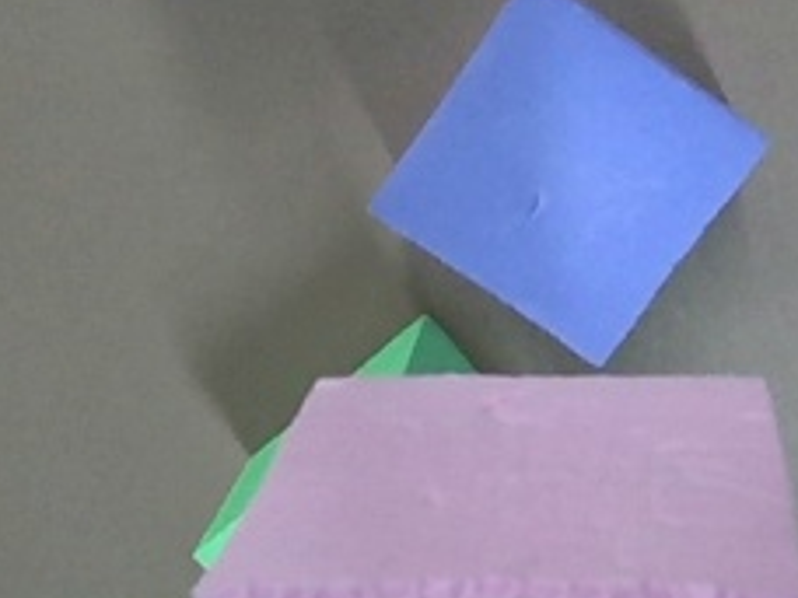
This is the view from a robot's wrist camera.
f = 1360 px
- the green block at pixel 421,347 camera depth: 32.0 centimeters
